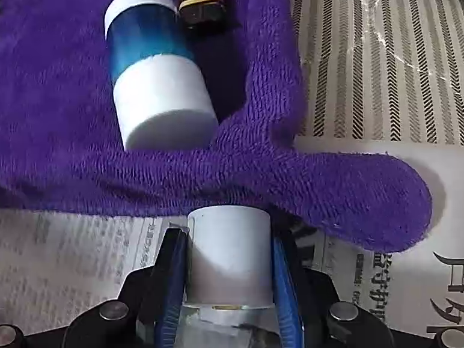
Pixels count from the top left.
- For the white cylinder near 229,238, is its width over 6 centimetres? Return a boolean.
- false
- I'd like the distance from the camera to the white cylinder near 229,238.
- 10.6 centimetres
